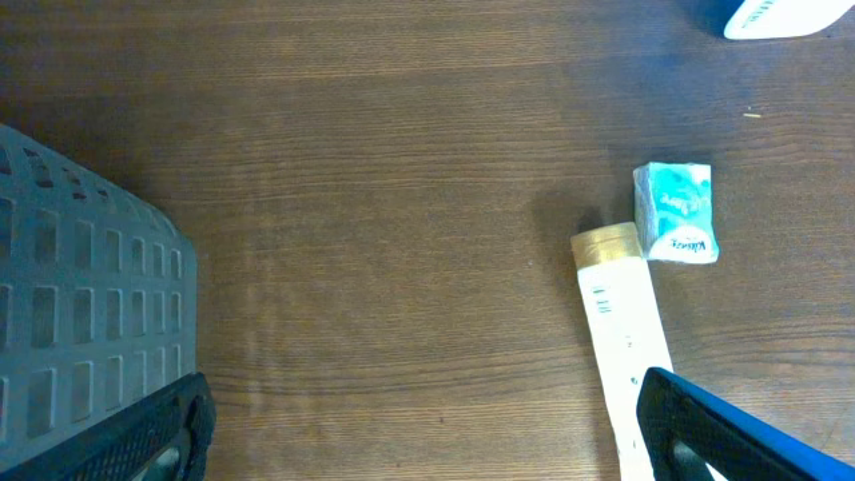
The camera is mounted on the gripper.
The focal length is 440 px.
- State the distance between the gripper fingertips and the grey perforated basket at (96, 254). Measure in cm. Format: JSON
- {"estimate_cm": 21.3}
